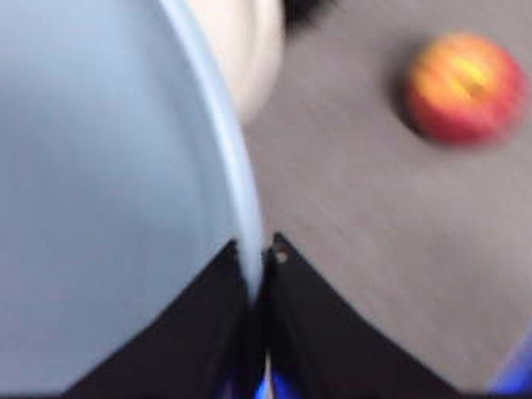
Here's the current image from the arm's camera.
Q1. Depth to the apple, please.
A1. 47.3 cm

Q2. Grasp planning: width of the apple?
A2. 8.0 cm

